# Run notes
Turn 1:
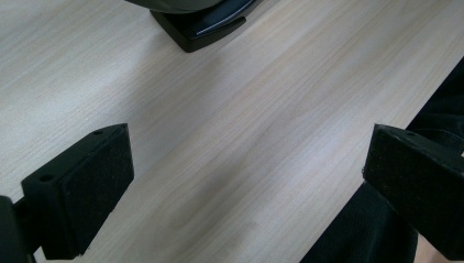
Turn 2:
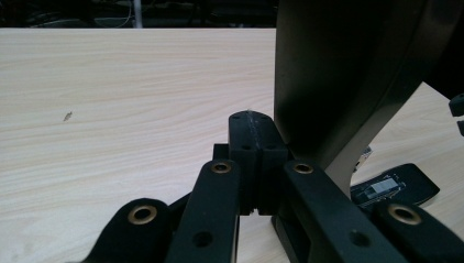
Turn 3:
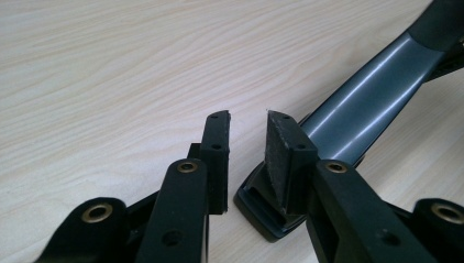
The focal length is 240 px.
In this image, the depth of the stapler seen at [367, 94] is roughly 15.2 cm.
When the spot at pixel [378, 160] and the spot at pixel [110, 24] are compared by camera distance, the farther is the spot at pixel [110, 24].
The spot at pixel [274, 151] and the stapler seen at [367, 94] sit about 9.2 cm from each other.
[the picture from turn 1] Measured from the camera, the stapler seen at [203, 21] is 15.5 cm away.
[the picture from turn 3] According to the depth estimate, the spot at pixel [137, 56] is 25.3 cm from the camera.
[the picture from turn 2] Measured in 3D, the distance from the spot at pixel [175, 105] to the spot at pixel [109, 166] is 12.1 cm.
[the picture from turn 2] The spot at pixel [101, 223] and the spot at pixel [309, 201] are 21.3 cm apart.
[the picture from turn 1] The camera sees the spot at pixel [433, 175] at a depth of 6.7 cm.
